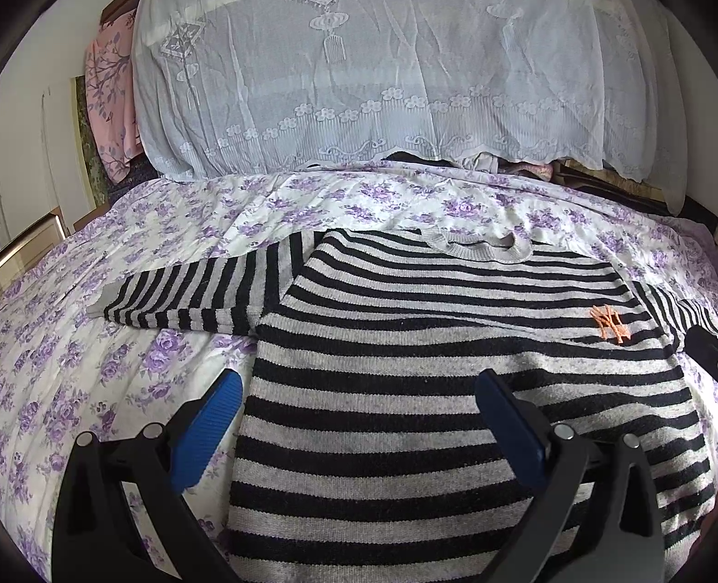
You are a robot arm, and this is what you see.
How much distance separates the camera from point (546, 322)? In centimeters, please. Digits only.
22.4

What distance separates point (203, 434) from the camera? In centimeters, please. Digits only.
7.3

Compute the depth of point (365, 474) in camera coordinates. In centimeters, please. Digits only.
13.4

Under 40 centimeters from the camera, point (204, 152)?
No

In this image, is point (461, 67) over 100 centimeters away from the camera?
No

